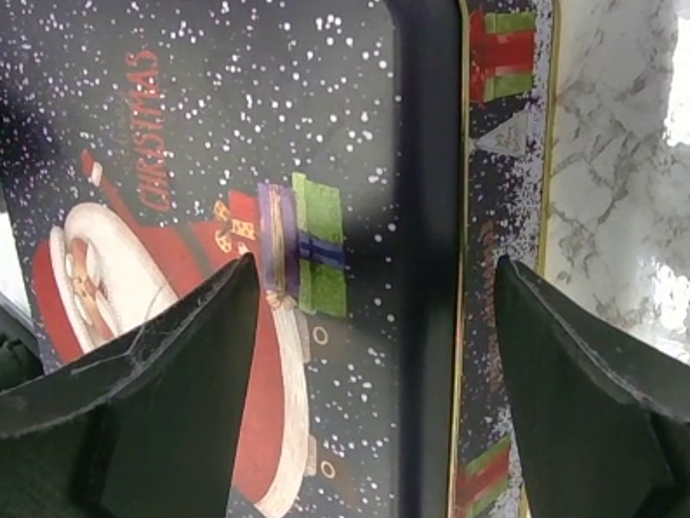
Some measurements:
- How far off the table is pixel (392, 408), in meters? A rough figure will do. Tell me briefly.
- Relative to the table, the height of pixel (392, 408) is 0.06 metres.
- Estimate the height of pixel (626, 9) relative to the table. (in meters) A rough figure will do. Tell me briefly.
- Pixel (626, 9) is 0.00 metres above the table.
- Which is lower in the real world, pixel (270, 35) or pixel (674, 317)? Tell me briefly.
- Of pixel (270, 35) and pixel (674, 317), pixel (674, 317) is lower.
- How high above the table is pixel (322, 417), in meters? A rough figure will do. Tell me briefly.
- Measured up from the table, pixel (322, 417) is at 0.06 metres.
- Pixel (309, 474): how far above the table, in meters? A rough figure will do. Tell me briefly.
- Pixel (309, 474) is 0.06 metres above the table.
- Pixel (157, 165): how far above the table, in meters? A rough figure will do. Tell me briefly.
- Measured up from the table, pixel (157, 165) is at 0.07 metres.
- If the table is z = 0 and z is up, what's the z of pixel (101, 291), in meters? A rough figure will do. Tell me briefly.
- Measured up from the table, pixel (101, 291) is at 0.08 metres.
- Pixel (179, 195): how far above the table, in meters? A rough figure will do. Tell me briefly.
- Pixel (179, 195) is 0.07 metres above the table.
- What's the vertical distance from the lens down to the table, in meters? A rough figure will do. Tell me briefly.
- The camera is 0.15 metres above the table.
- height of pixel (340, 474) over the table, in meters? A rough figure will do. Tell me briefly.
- Measured up from the table, pixel (340, 474) is at 0.06 metres.
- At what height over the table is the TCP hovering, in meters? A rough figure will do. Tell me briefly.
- The tool tip's height over the table is 0.05 metres.
